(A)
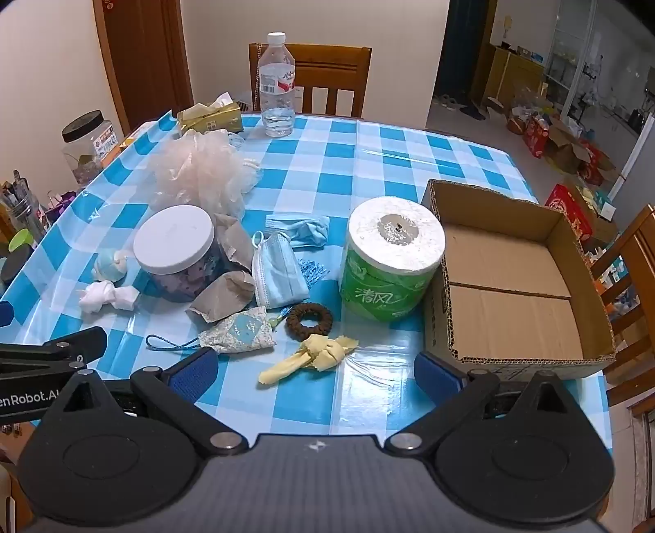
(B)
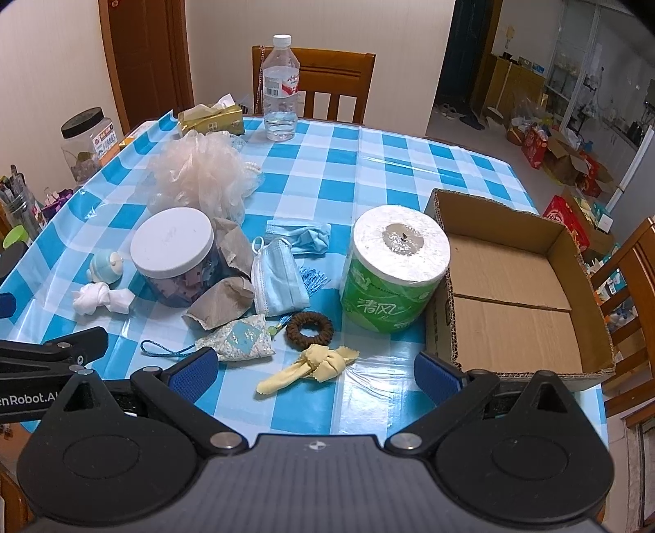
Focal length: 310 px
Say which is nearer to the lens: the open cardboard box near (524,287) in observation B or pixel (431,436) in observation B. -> Pixel (431,436) in observation B is in front.
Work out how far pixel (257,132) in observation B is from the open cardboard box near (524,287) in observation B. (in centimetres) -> It's about 58.0 centimetres.
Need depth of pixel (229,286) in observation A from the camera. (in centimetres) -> Estimated at 32.0 centimetres.
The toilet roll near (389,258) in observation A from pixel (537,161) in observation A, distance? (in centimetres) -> Close to 298.9 centimetres.
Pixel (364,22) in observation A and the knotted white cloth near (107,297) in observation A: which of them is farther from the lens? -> Probably pixel (364,22) in observation A.
